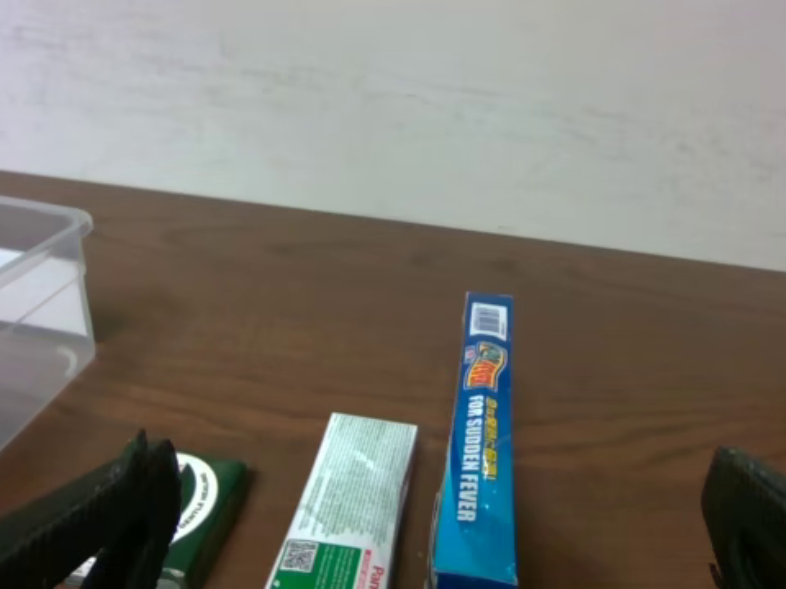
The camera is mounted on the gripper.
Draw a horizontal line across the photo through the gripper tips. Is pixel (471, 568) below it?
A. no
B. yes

B

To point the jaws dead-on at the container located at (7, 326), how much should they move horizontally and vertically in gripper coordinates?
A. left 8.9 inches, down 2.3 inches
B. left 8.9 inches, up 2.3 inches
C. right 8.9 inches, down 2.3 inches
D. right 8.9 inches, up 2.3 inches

A

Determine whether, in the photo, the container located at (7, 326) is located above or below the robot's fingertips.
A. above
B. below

A

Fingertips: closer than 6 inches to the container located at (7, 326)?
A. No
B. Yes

A

